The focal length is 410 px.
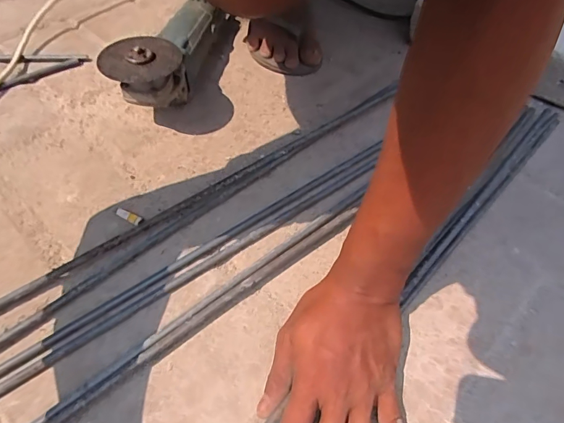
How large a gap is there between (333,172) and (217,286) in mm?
182

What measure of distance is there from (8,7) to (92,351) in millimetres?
619

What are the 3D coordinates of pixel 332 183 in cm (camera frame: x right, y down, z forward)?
(5.7, -3.1, 46.0)

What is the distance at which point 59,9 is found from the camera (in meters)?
0.683

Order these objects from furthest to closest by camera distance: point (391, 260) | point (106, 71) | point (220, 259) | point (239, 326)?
point (106, 71), point (220, 259), point (239, 326), point (391, 260)

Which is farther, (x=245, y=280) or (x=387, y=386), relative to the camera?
(x=245, y=280)

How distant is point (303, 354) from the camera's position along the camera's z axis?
31.1cm

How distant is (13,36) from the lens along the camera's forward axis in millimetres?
643

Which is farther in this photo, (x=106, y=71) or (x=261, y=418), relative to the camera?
(x=106, y=71)

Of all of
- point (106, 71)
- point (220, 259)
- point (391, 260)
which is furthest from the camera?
point (106, 71)

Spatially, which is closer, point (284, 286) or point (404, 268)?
point (404, 268)

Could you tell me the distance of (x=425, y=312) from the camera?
1.212 ft

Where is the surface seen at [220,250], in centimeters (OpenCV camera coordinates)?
(-5.9, 3.8, 41.0)

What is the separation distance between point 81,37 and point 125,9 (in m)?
0.094

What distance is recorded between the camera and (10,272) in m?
0.405

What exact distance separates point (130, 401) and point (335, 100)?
41.9cm

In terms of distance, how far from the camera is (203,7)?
23.06 inches

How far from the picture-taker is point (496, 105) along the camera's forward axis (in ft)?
0.705

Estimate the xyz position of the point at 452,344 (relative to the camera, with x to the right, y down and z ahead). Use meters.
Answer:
(0.150, 0.117, 0.352)

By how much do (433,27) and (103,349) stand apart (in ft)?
1.142

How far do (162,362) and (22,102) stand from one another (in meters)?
0.395

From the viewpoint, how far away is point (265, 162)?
46.8 cm

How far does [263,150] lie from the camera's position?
1.626 feet
